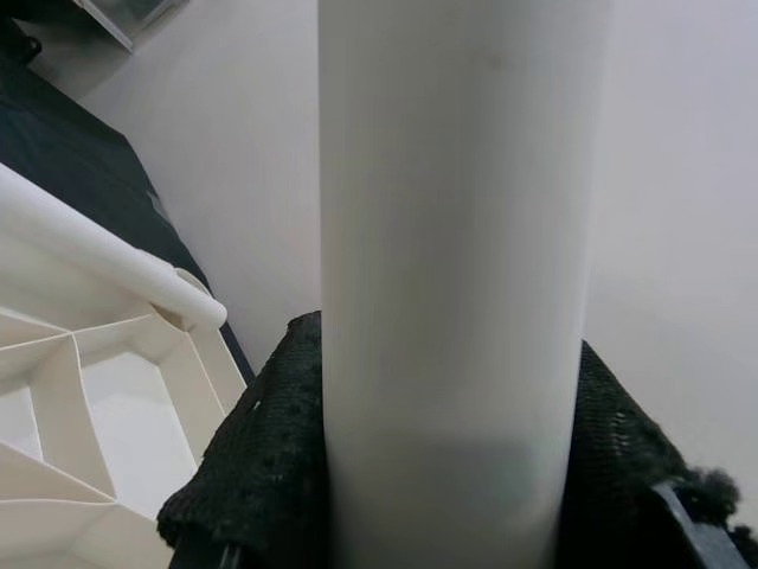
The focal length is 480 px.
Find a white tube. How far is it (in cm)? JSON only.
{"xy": [458, 106], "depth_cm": 5.3}
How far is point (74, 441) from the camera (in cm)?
22.5
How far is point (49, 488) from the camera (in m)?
0.185
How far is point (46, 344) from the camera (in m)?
0.239
